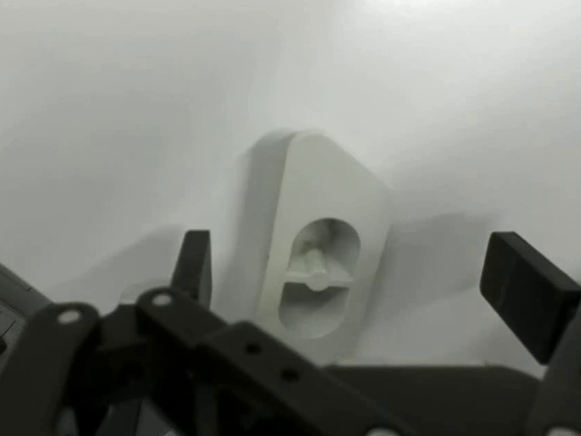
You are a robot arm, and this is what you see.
Input: Given 40 centimeters, is point (542, 127) nearer the camera than that? Return a boolean.
Output: True
Input: What's the distance to point (469, 127) from the camera position?
Output: Around 16 centimeters.
Input: What's the depth to point (76, 244)?
Output: Around 16 centimeters.
Input: How much is the distance from point (542, 127) to point (200, 341)?
Output: Around 13 centimeters.
Input: How far is point (555, 388) away from point (505, 57)?
Output: Around 11 centimeters.
